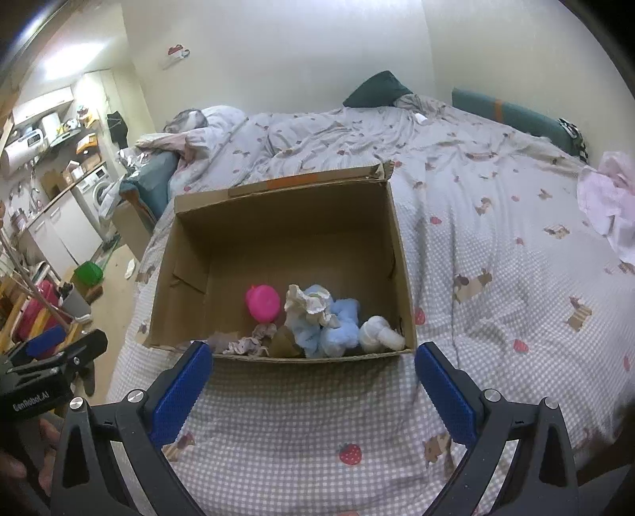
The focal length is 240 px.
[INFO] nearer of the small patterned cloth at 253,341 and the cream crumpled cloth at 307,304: the cream crumpled cloth
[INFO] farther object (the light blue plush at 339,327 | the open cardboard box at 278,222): the open cardboard box
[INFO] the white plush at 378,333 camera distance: 226 millimeters
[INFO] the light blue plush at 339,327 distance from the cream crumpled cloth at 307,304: 41 millimeters
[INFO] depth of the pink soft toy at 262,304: 297 millimeters
